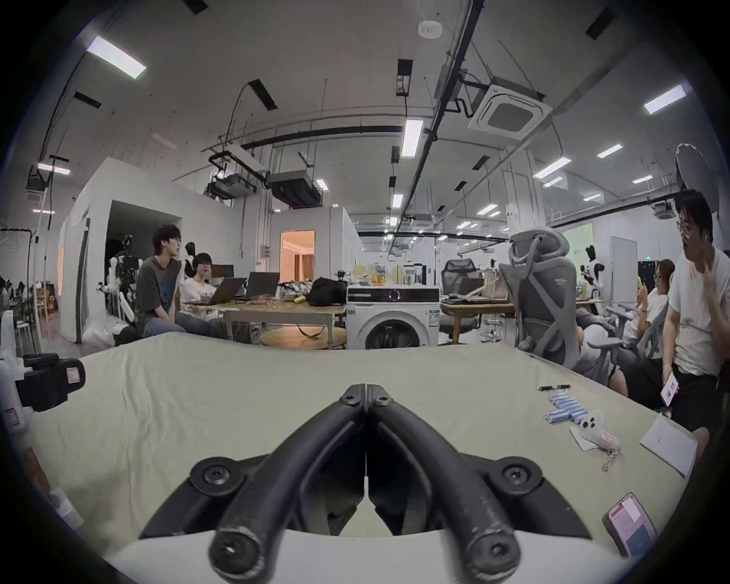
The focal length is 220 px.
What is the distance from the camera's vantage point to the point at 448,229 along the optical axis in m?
8.467

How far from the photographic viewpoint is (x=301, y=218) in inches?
243.16

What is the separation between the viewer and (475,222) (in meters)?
7.740

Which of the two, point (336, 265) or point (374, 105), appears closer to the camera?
point (374, 105)

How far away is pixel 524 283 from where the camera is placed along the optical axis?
85.1 cm

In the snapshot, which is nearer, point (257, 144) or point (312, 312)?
point (312, 312)

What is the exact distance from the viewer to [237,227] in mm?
5435

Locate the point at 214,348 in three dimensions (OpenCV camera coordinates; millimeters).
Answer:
(-721, 268, 855)

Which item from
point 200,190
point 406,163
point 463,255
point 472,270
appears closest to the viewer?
point 472,270

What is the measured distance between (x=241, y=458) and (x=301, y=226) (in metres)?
6.565

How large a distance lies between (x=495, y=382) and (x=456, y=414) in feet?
0.780

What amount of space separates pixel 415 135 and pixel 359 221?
18.102 ft

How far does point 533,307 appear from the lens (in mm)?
844

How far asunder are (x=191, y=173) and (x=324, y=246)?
472.4cm

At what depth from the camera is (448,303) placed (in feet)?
4.210

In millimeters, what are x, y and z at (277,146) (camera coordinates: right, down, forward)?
(-2656, -4456, 5278)

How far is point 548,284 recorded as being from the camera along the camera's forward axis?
0.706 metres

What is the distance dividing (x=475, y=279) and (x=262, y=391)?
1.617 metres

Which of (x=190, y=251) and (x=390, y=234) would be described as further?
(x=390, y=234)

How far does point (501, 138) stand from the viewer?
442.6 centimetres

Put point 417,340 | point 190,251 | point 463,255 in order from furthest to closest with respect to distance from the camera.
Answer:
point 463,255 > point 190,251 > point 417,340

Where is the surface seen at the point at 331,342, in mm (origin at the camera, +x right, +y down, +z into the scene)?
(-217, 328, 1382)

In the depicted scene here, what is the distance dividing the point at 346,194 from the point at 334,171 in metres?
1.241
